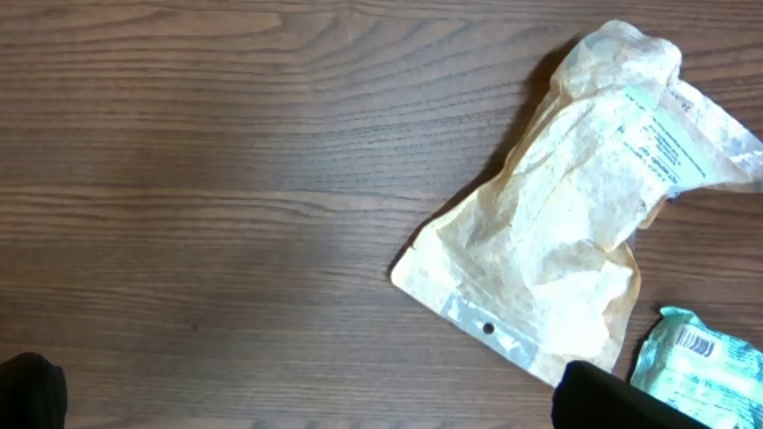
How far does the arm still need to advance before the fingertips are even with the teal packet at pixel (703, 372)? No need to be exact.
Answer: About 0.19 meters along the axis.
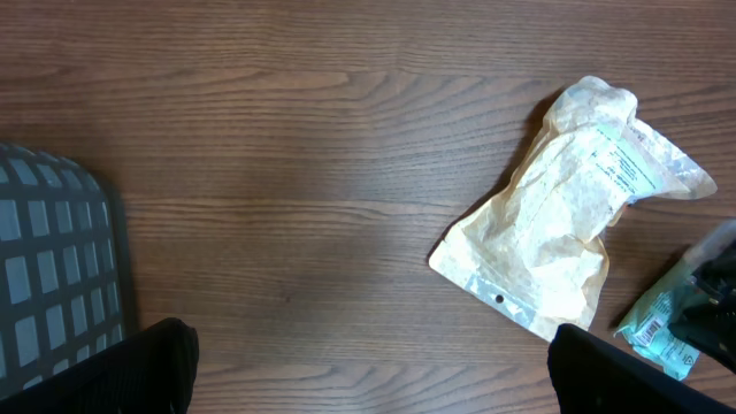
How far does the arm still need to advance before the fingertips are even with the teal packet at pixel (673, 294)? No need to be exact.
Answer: About 0.20 meters along the axis.
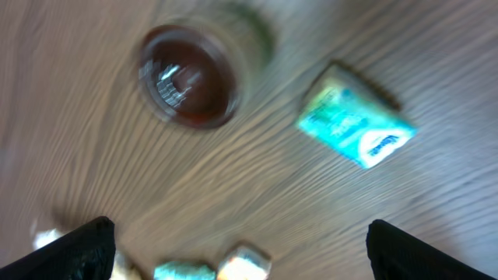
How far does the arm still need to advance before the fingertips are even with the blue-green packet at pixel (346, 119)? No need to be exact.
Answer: About 0.10 meters along the axis.
